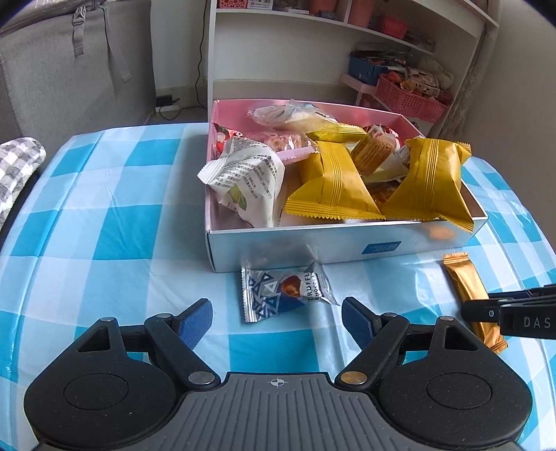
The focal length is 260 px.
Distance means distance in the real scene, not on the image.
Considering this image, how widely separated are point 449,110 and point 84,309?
1.25 m

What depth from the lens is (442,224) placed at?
6.95 inches

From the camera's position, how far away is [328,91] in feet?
3.65

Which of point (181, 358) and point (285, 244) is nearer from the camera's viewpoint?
point (181, 358)

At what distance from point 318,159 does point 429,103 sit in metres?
0.94

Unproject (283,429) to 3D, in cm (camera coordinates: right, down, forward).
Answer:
(0.1, 3.9, 4.4)

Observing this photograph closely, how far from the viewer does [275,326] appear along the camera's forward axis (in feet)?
0.53

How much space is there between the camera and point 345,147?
9.43 inches

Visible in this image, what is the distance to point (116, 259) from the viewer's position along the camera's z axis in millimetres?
169

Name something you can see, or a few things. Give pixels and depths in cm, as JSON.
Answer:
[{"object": "pink lattice basket", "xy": [410, 97], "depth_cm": 77.7}, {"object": "counter", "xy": [115, 222], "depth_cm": 18.8}]

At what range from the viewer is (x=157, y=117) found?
0.87m

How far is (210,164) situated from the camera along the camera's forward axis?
164 millimetres

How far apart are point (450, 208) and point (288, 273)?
4.97 inches

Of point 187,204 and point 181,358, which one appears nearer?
point 181,358

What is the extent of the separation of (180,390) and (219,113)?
27.8cm

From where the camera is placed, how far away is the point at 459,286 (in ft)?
0.60

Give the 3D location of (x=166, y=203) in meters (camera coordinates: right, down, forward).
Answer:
(-0.097, -0.031, 0.207)

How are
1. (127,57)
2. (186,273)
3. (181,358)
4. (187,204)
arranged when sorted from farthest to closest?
(127,57)
(187,204)
(186,273)
(181,358)
